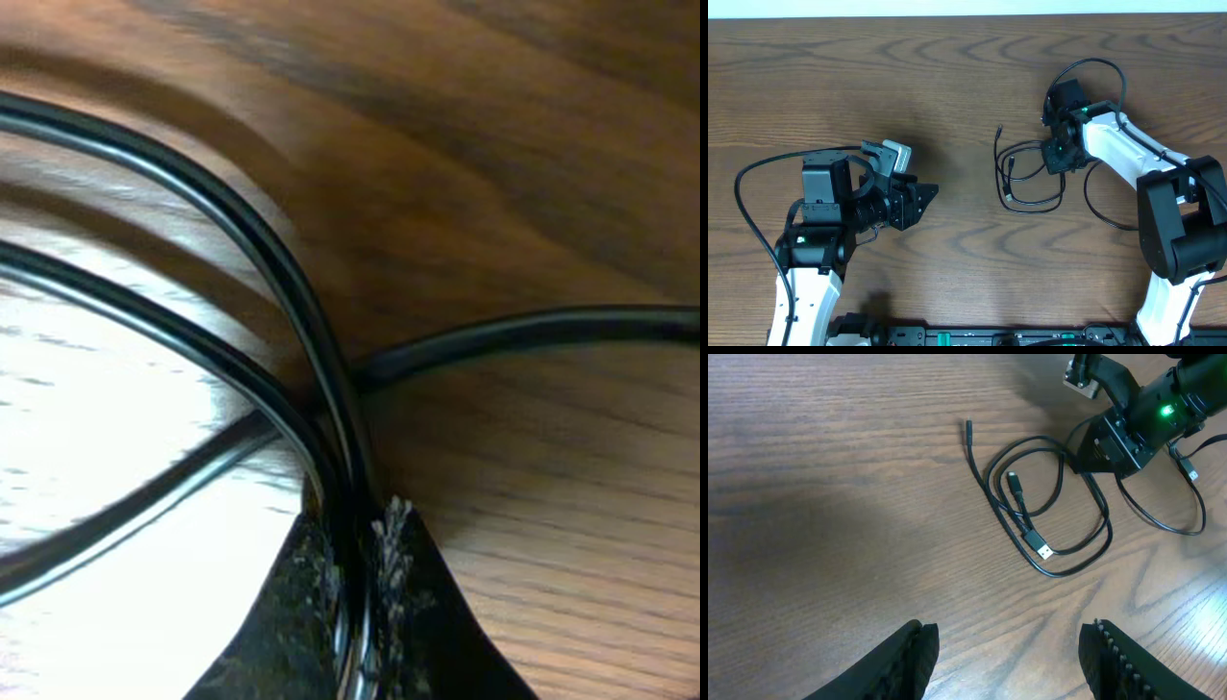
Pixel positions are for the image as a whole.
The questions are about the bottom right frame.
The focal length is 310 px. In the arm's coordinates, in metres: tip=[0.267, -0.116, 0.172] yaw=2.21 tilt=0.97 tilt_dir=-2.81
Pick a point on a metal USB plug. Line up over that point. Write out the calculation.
Metal USB plug: at (1043, 550)
Where the gripper would land: (914, 661)
Gap right in the image ≈ 0.118 m
Gap up in the image ≈ 0.110 m
Image right, in the arm's axes = (cos(yaw), sin(yaw)) = (cos(2.21), sin(2.21)) = (-0.597, 0.803)
Image up, in the arm's axes = (-sin(yaw), cos(yaw)) = (-0.803, -0.597)
Move = gap right * image right + gap up * image up = 0.118 * (-0.597, 0.803) + 0.110 * (-0.803, -0.597) = (-0.159, 0.029) m
New position = tip + move = (0.267, -0.116) + (-0.159, 0.029) = (0.108, -0.087) m
Distance to move = sqrt((-0.159)^2 + 0.029^2) = 0.162 m
Lined up to begin with (within 0.02 m)? 0.162 >= 0.02, so no
